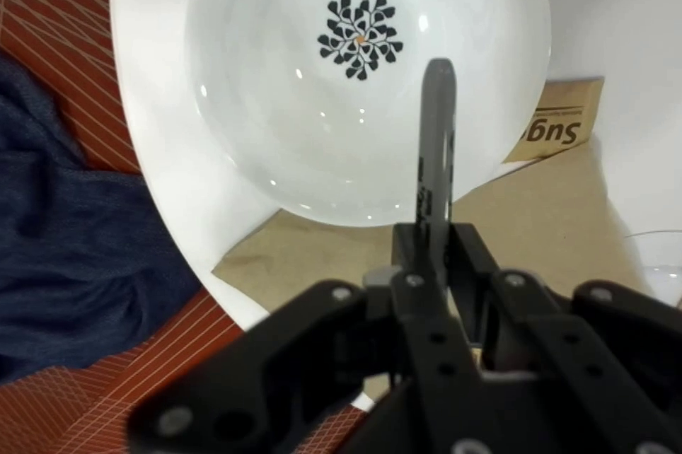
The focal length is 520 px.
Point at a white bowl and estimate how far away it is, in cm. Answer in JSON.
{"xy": [323, 21], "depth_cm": 26.0}
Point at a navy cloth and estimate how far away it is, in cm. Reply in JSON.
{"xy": [37, 276], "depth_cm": 61.8}
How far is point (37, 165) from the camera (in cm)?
56.5
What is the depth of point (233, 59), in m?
0.230
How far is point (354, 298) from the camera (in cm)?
11.9
